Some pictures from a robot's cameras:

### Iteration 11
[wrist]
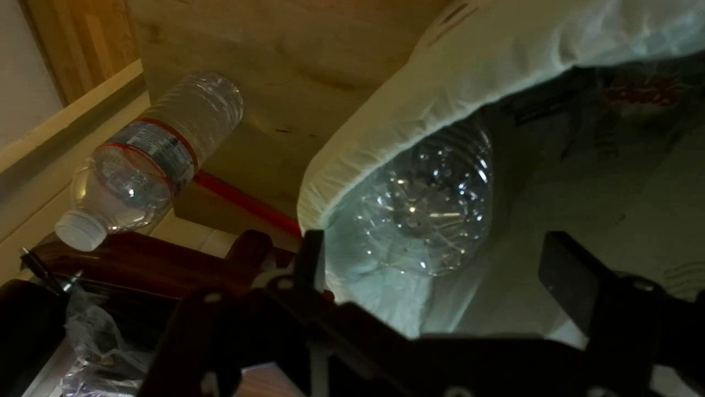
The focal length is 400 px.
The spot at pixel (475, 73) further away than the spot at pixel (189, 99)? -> nope
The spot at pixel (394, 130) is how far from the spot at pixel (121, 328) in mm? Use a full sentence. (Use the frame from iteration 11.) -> The straight-line distance between the spot at pixel (121, 328) and the spot at pixel (394, 130) is 346 millimeters.
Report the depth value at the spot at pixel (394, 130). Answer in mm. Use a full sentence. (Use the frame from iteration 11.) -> Relative to the camera, the spot at pixel (394, 130) sits at a depth of 144 millimeters.

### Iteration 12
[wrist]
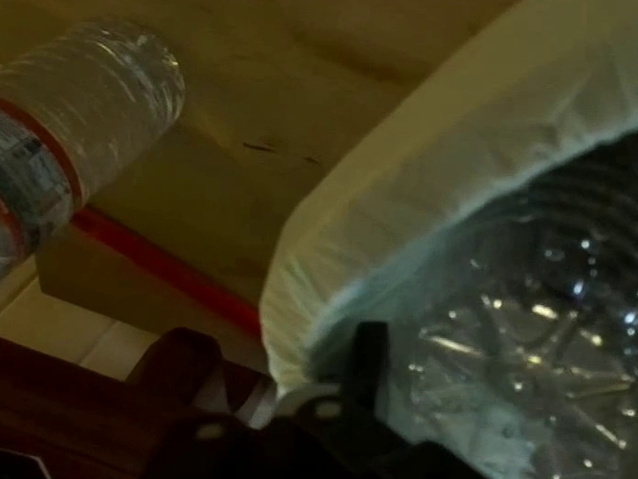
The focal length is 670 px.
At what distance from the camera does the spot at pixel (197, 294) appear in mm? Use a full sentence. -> Seen from the camera, the spot at pixel (197, 294) lies at a depth of 467 millimeters.
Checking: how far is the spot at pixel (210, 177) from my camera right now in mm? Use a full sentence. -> Along the camera's viewing axis, the spot at pixel (210, 177) is 409 millimeters out.
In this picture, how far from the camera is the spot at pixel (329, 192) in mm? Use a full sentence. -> The distance between the camera and the spot at pixel (329, 192) comes out to 134 millimeters.
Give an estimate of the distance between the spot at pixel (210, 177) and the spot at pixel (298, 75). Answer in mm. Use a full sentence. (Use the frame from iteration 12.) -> The real-world distance between the spot at pixel (210, 177) and the spot at pixel (298, 75) is approximately 93 millimeters.
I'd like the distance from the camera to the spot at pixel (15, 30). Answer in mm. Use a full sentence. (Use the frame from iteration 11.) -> The spot at pixel (15, 30) lies at roughly 1426 millimeters from the camera.
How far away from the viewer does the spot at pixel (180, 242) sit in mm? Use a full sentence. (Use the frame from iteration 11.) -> The distance between the camera and the spot at pixel (180, 242) comes out to 546 millimeters.
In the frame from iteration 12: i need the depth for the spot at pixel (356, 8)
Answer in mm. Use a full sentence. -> Seen from the camera, the spot at pixel (356, 8) lies at a depth of 317 millimeters.
